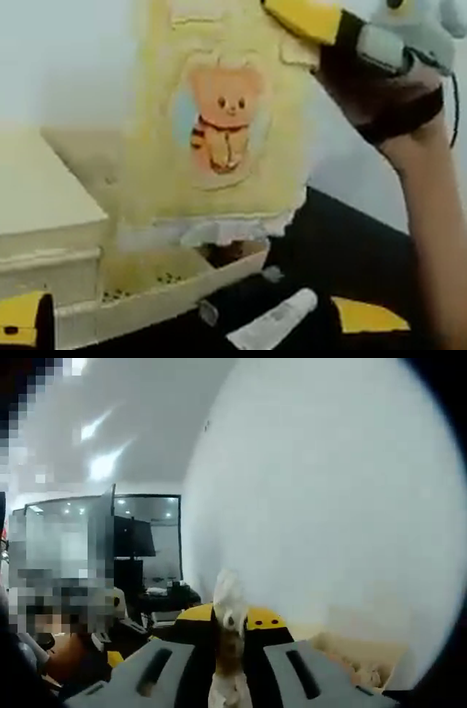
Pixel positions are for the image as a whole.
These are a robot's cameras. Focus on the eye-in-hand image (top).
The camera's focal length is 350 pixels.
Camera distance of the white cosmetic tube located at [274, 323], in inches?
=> About 13.6 in from the camera.
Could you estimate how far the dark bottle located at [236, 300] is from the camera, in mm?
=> 356 mm from the camera.
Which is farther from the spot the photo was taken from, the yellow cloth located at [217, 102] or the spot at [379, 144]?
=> The spot at [379, 144].
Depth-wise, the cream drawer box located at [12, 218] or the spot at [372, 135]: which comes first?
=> The cream drawer box located at [12, 218] is in front.
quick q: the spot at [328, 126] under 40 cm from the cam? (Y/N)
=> N
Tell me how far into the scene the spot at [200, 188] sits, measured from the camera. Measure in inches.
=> I'd estimate 8.8 in.
